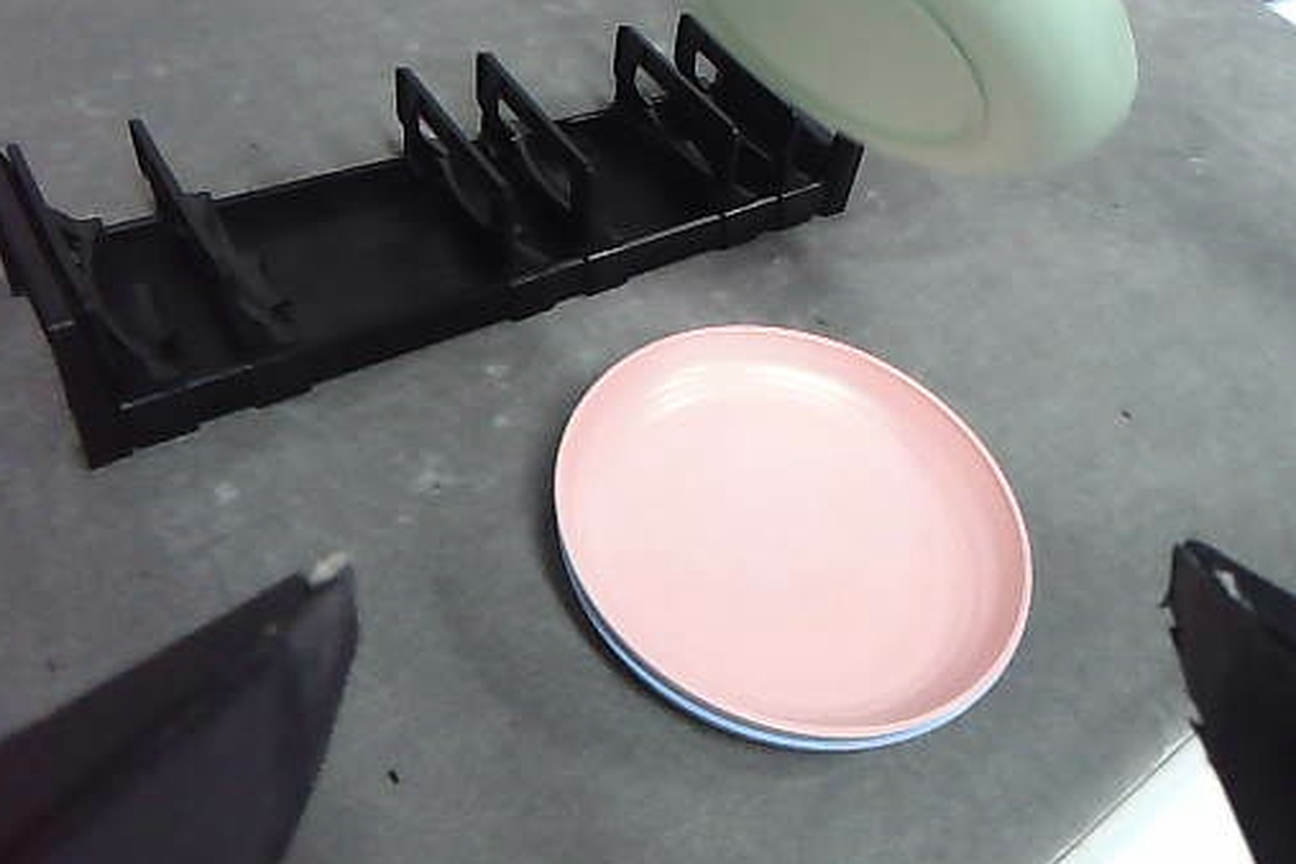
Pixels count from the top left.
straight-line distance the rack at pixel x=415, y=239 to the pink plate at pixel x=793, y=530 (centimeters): 24
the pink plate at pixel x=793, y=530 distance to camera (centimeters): 50
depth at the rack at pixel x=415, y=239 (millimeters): 579
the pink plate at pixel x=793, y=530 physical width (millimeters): 200
